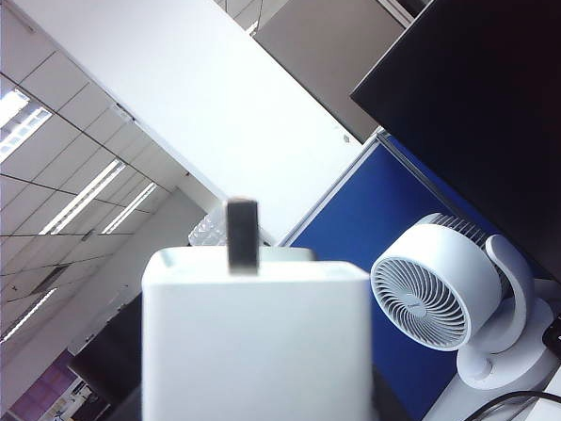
my fingertips and the monitor located at (x=488, y=89): how far apart?
1. 568 mm
2. 317 mm
3. 177 mm
Answer: 2
